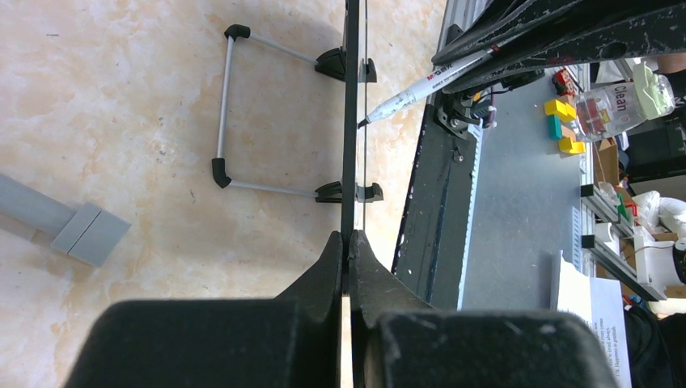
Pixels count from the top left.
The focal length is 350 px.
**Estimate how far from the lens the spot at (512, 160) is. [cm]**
Roughly 62.4 cm.

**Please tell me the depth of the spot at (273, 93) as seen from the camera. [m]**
Roughly 0.347 m.

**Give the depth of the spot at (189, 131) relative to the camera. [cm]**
Roughly 29.1 cm.

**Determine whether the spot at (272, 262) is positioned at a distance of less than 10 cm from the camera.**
No.

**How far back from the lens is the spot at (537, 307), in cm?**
Roughly 58.7 cm.

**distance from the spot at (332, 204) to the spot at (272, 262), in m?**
Roughly 0.090 m.

